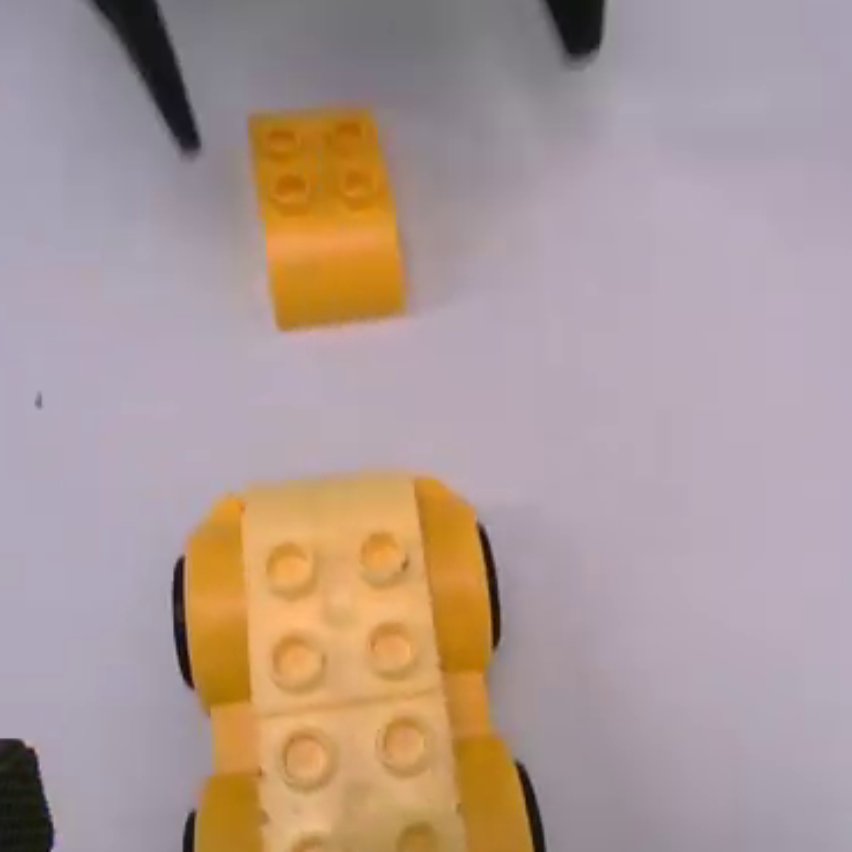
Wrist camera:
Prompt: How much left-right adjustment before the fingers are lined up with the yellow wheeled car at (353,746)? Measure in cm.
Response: Best guess: 2.0 centimeters left.

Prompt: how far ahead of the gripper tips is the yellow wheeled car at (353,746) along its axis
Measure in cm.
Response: Estimated 4.1 centimeters.

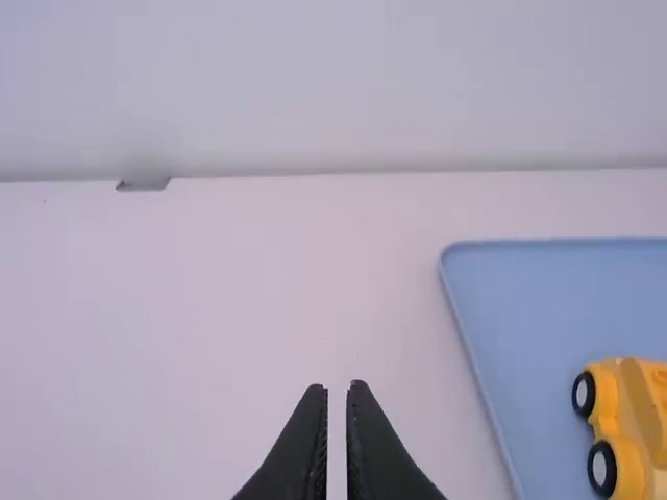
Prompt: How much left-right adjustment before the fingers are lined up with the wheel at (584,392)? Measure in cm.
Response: Best guess: 15.9 centimeters right.

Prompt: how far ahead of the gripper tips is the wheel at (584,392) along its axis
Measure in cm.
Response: Estimated 12.6 centimeters.

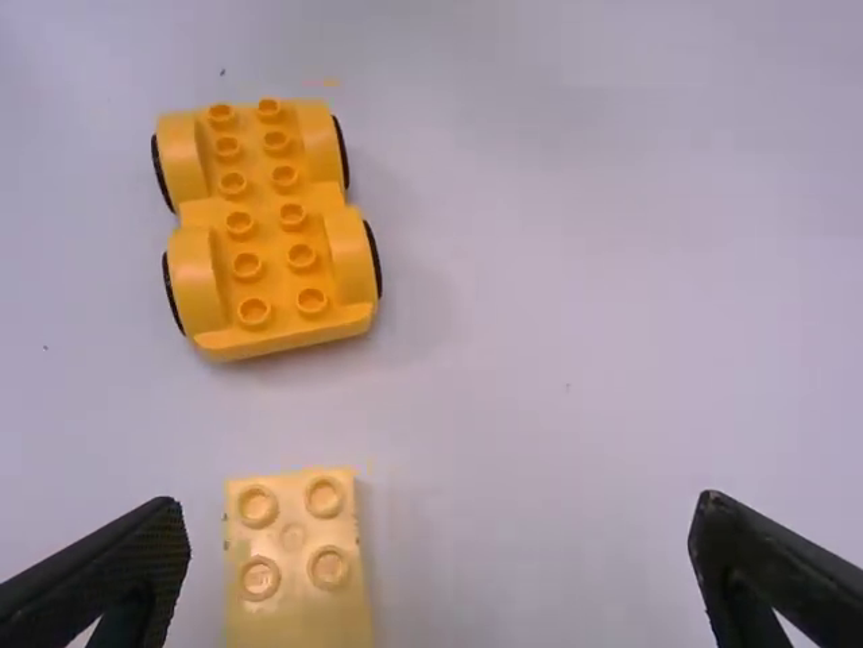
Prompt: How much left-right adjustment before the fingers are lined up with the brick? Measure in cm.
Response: Best guess: 3.4 centimeters left.

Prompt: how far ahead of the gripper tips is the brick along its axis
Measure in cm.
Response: Estimated 1.7 centimeters.

